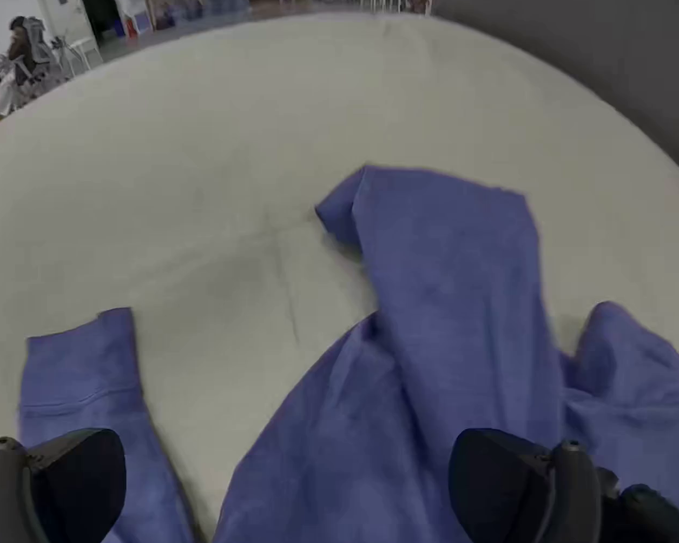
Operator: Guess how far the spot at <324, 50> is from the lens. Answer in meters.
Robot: 0.410 meters
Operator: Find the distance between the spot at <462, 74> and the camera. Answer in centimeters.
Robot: 37.5 centimeters
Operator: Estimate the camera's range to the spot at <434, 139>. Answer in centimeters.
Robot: 24.9 centimeters
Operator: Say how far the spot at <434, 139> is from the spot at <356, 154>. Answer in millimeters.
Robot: 78 millimeters
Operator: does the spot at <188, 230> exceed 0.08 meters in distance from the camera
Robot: yes
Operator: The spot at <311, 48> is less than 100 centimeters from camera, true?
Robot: yes
